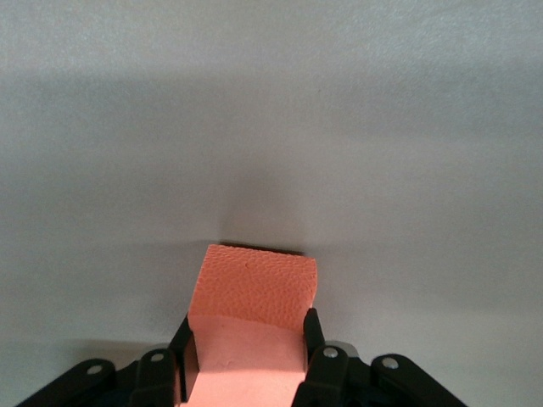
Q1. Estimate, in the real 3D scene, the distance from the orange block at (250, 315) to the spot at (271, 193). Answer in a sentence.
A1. The 3D distance between the orange block at (250, 315) and the spot at (271, 193) comes to 7.0 cm.

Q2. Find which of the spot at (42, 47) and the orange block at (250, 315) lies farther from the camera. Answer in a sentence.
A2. Of the spot at (42, 47) and the orange block at (250, 315), the camera is farther from the spot at (42, 47).

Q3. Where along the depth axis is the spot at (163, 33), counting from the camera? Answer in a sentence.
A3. The z-distance from the camera to the spot at (163, 33) is 15.1 cm.

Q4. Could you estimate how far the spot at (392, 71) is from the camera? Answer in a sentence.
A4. Looking through the camera, the spot at (392, 71) is about 15.5 cm away.

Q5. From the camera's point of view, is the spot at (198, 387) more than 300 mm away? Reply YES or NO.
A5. NO

